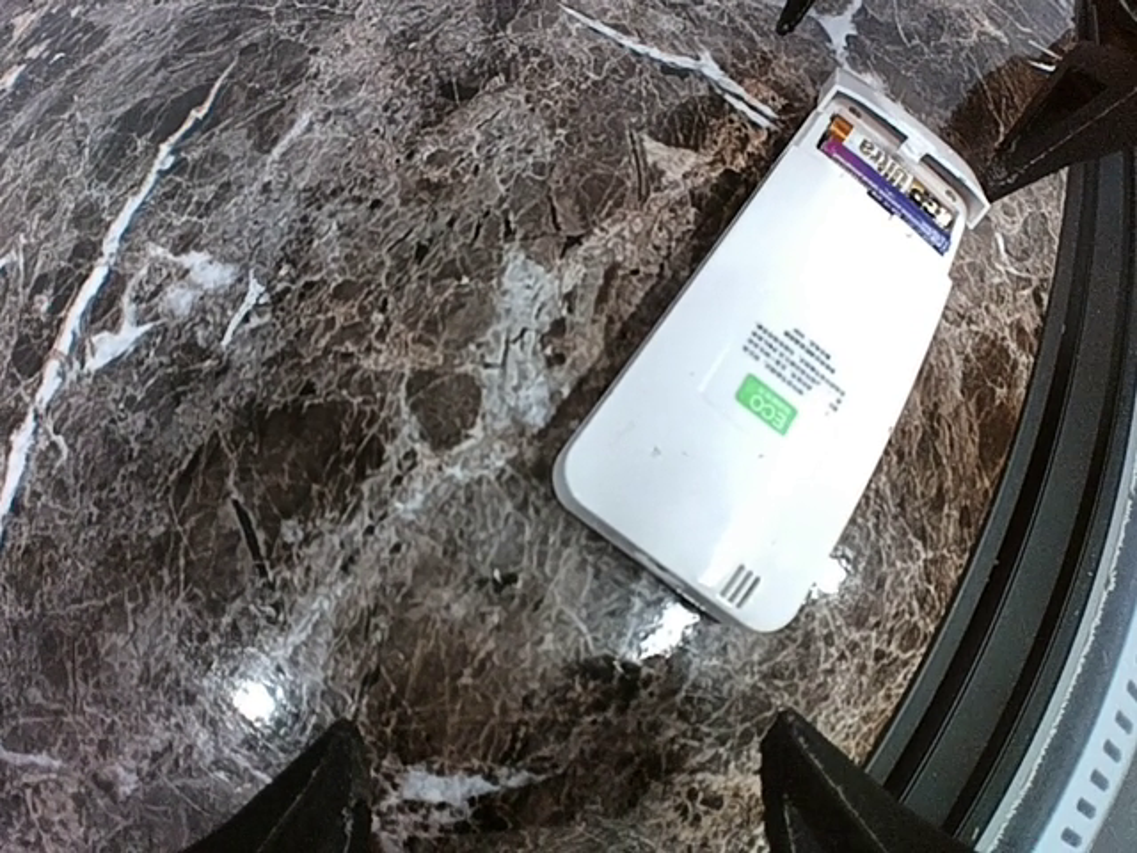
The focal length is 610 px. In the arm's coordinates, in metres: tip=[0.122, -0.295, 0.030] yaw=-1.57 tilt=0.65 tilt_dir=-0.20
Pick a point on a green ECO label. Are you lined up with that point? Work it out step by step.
Green ECO label: at (755, 395)
Where the gripper would land if lowered vertically: (551, 721)
Offset right in the image ≈ 0.038 m
Offset up in the image ≈ 0.062 m
Image right, in the arm's axes = (cos(yaw), sin(yaw)) = (cos(-1.57), sin(-1.57)) = (0.001, -1.000)
Image up, in the arm's axes = (-sin(yaw), cos(yaw)) = (1.000, 0.001)
Move = offset right * image right + offset up * image up = 0.038 * (0.001, -1.000) + 0.062 * (1.000, 0.001) = (0.062, -0.038) m
Target = tip + move = (0.122, -0.295) + (0.062, -0.038) = (0.184, -0.333) m
Length of the move = sqrt(0.062^2 + (-0.038)^2) = 0.073 m
Lined up (within 0.02 m)? 0.073 >= 0.02, so no
